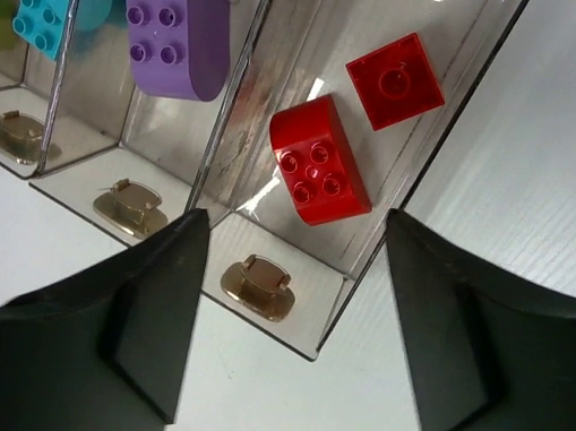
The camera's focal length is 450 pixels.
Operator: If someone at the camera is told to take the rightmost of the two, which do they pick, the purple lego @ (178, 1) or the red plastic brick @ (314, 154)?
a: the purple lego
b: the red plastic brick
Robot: b
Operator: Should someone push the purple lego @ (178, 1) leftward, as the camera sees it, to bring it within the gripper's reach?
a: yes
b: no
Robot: b
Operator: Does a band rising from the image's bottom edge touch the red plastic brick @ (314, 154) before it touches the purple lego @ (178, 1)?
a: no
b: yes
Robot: b
